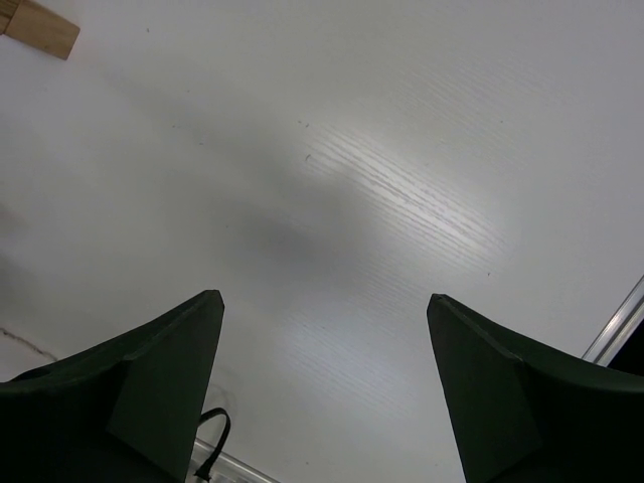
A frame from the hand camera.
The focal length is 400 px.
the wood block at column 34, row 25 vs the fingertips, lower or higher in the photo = Higher.
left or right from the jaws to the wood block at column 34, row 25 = Left.
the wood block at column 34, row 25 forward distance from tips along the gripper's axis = 232 millimetres.
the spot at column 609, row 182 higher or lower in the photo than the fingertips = Higher.
